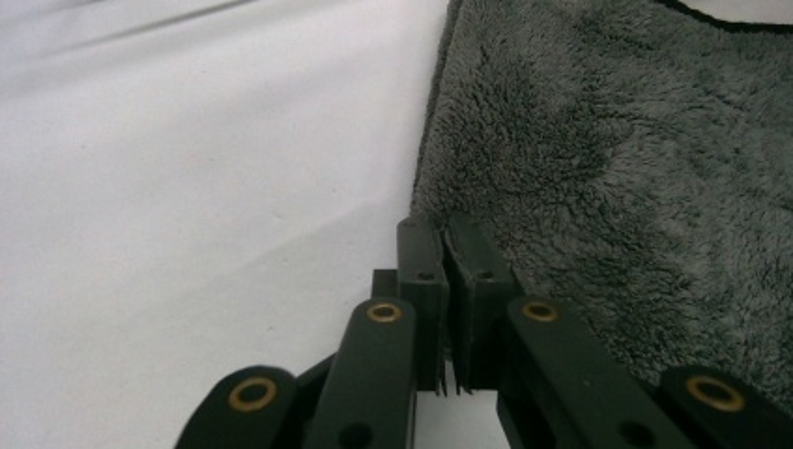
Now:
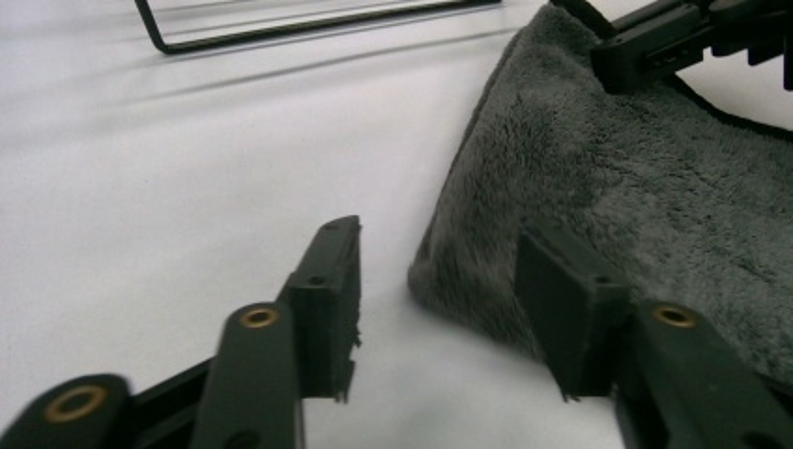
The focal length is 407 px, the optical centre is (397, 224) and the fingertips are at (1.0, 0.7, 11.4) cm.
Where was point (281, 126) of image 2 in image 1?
[241, 69]
